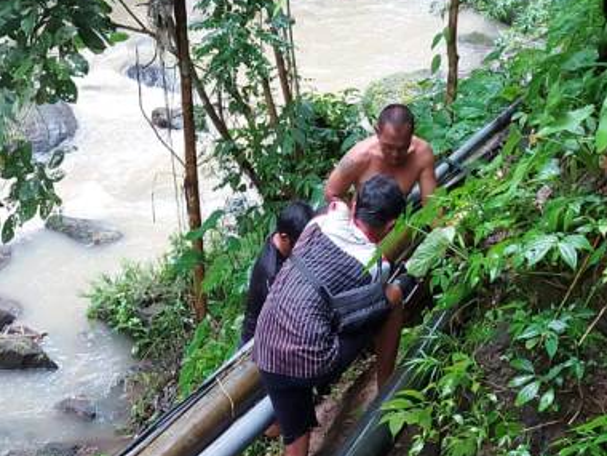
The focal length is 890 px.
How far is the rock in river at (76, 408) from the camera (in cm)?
753.9
